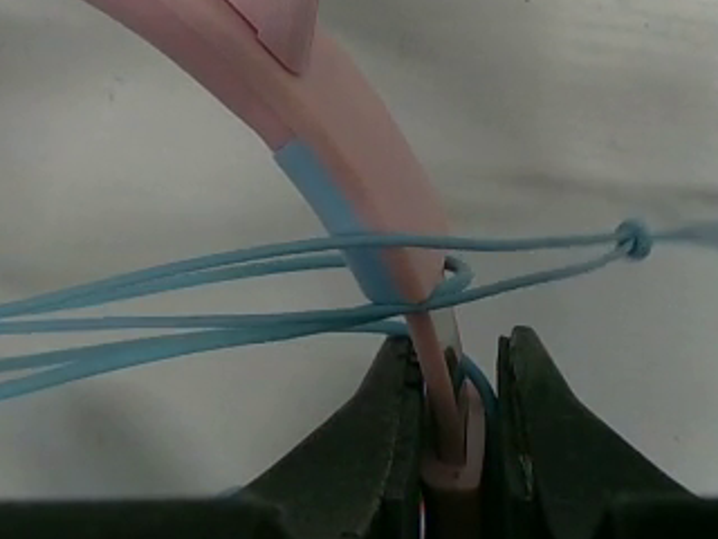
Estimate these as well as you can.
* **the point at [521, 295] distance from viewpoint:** 223 mm
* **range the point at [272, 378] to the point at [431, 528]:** 147 mm
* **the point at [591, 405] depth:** 222 mm
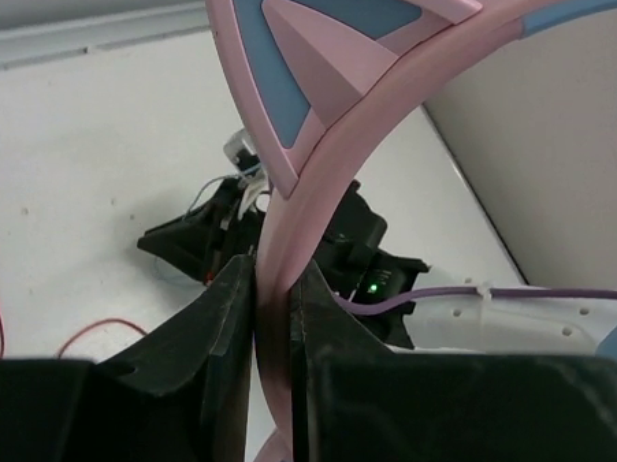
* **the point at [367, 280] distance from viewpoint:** 485 mm
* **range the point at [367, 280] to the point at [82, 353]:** 287 mm
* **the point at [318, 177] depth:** 112 mm
